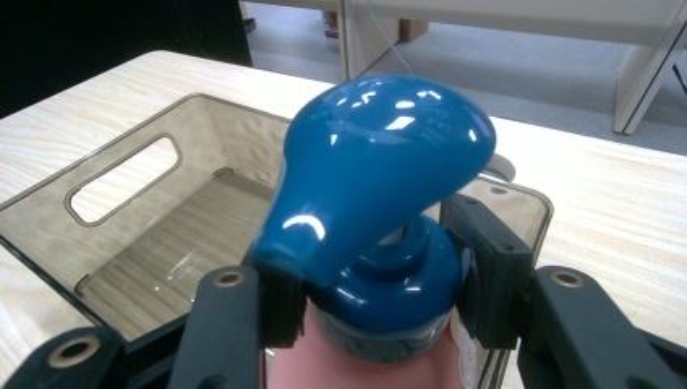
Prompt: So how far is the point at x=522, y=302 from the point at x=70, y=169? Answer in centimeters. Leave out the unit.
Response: 25.7

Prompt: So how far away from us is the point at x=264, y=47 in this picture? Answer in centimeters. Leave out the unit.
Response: 219.3

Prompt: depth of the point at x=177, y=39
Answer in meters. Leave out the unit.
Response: 1.186

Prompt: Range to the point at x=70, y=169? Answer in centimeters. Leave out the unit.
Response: 21.8

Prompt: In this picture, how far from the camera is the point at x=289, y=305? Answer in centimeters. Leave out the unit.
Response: 7.0

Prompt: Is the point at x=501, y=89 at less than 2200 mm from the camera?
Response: Yes.

